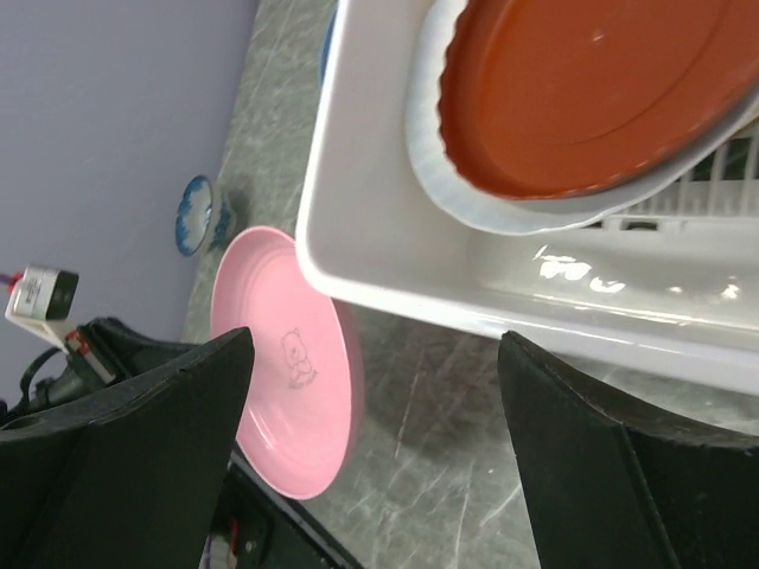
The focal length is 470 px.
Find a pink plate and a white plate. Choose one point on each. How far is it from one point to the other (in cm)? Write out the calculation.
Pink plate: pixel (304, 406), depth ≈ 35.2 cm
White plate: pixel (491, 213), depth ≈ 23.4 cm
Gap in the image plane ≈ 17.2 cm
Depth gap = 35.2 - 23.4 = 11.8 cm
Total distance = sqrt(gap in the image plane^2 + depth gap^2) = sqrt(17.2^2 + 11.8^2) = 20.9 cm
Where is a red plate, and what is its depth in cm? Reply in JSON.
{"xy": [567, 97], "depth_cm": 21.9}
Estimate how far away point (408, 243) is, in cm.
31.9
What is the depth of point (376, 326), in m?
0.46
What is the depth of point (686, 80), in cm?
17.5
